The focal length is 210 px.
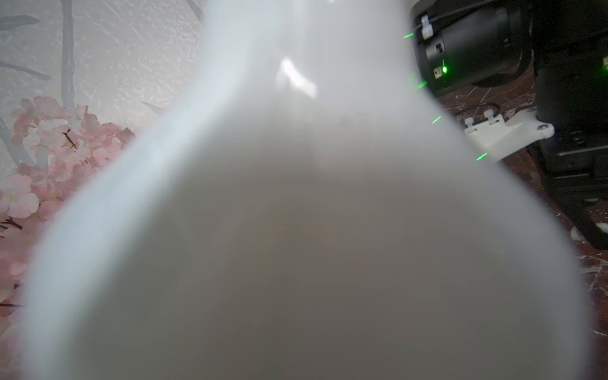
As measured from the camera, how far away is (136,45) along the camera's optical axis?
498 mm

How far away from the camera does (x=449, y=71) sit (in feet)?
0.51

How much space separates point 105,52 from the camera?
0.48m

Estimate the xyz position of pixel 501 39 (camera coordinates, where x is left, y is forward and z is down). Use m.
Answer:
(-0.130, 0.139, -0.091)

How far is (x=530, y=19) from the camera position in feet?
0.44

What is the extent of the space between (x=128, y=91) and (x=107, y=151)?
223 mm

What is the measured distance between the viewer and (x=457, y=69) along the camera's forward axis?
0.15 meters

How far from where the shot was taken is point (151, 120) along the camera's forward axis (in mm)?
516

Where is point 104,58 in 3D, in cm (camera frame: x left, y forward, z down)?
(44.6, 47.7, -27.4)

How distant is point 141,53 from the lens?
1.652 ft

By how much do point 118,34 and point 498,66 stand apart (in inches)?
27.42

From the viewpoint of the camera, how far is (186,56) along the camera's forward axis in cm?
54.0

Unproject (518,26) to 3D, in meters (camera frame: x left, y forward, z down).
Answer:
(-0.136, 0.134, -0.096)

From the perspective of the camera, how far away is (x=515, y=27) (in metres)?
0.13

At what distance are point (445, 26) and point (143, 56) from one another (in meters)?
0.63

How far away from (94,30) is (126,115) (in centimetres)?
17.5
